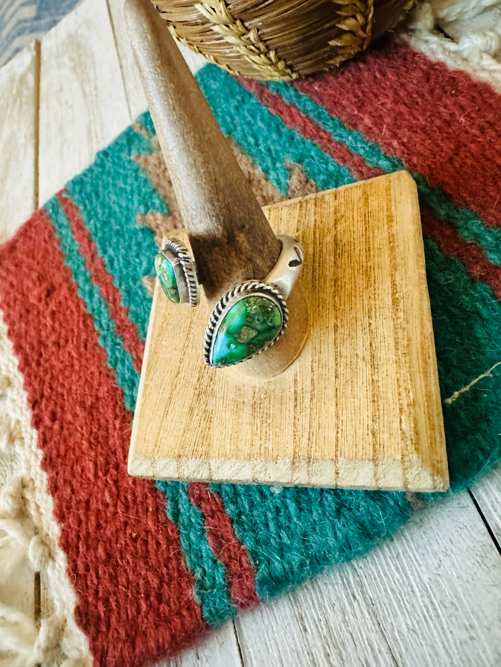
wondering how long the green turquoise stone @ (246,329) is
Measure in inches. 0.6 inches
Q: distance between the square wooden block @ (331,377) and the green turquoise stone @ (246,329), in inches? 1.0 inches
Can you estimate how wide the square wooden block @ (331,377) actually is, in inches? 2.8 inches
